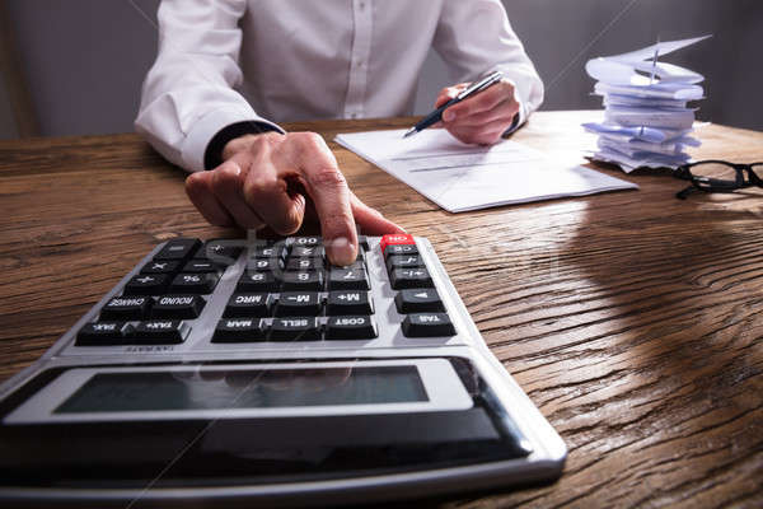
1. Determine the length of the white paper document located at (476, 169).
The longest visible dimension of the white paper document located at (476, 169) is 27.7 centimeters.
2. What distance is the white paper document located at (476, 169) from the camera at?
The distance from the camera to the white paper document located at (476, 169) comes out to 50.2 centimeters.
3. depth from camera for the black pen located at (455, 99)
The z-distance from the camera to the black pen located at (455, 99) is 57.1 centimeters.
